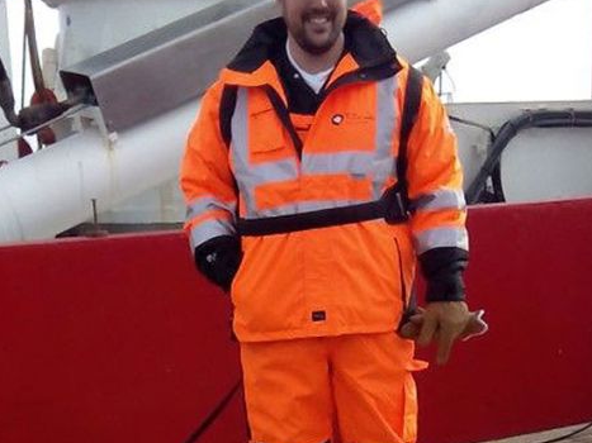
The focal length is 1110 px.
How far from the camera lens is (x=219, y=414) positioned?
3746 millimetres

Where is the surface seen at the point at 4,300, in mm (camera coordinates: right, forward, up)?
(-897, 3397, -244)

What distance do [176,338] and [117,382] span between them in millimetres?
245

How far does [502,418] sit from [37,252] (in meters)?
1.93

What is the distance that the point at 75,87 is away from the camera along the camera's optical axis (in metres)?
4.20

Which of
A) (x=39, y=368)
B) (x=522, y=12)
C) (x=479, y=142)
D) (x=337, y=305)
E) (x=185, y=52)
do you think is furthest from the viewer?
(x=479, y=142)

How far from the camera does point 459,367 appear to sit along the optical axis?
13.7 feet

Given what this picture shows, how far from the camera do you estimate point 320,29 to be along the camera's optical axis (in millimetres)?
2537

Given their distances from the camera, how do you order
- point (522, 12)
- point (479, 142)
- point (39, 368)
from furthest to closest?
point (479, 142) → point (522, 12) → point (39, 368)

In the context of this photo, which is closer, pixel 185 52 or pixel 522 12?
pixel 185 52

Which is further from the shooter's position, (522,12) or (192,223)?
(522,12)

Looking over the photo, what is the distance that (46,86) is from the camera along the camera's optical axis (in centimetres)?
474

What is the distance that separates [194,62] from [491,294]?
142cm

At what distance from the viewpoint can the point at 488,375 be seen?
4233 millimetres

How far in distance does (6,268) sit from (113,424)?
63 centimetres

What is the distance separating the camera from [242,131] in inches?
101

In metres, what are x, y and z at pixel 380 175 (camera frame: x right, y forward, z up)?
(0.19, 2.53, 0.11)

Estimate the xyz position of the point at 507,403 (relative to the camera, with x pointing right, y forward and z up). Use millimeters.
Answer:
(820, 4283, -705)

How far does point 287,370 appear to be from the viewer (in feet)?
8.35

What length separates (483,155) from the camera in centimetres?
659

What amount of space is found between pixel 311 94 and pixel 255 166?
21 cm

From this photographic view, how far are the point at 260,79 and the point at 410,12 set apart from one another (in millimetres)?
2379

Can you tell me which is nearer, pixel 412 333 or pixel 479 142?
pixel 412 333
